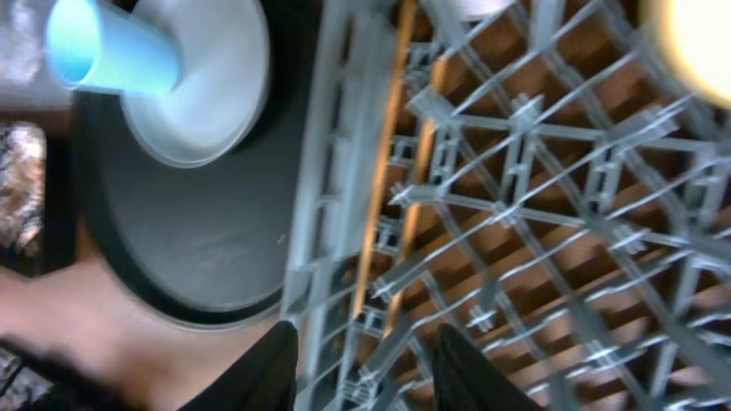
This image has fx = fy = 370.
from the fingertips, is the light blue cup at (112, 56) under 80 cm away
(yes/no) yes
